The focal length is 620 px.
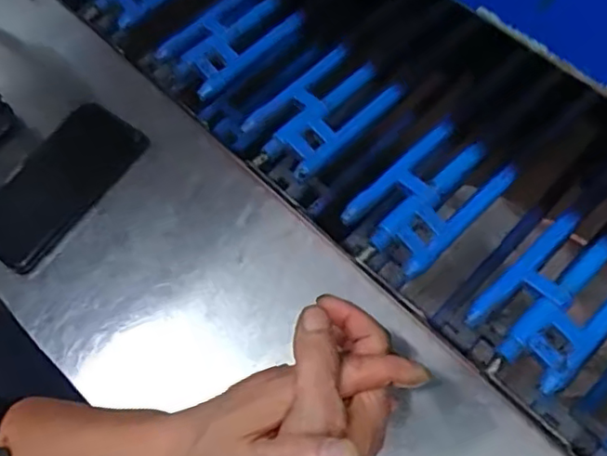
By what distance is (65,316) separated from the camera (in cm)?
50.0

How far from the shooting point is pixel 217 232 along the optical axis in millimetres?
523

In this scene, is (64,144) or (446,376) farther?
(64,144)

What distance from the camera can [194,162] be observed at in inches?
21.94

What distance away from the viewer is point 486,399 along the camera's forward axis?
1.493 ft

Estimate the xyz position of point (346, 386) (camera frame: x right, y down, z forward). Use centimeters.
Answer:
(2.3, 8.5, 33.2)

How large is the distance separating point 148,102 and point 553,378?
1.438 ft

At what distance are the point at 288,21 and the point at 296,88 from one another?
8.8cm

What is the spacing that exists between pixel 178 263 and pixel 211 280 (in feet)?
0.11

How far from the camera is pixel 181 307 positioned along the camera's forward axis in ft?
1.62

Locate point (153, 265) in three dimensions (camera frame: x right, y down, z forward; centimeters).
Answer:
(-12.5, 3.1, 51.3)

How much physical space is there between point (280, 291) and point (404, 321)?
10.1 centimetres

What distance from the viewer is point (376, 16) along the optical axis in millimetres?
675

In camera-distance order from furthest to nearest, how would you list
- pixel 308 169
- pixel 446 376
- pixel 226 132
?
pixel 226 132 → pixel 308 169 → pixel 446 376

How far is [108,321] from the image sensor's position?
49.5cm

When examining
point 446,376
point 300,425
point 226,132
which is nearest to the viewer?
point 300,425

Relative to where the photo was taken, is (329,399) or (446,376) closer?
(329,399)

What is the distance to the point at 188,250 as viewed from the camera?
20.47 inches

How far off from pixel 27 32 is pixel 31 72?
42 millimetres

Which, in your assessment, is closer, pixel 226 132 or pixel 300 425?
pixel 300 425

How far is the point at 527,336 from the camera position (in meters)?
0.51

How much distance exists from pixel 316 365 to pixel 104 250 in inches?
10.86

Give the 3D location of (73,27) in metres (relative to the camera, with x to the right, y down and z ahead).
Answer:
(-0.239, -0.209, 0.638)
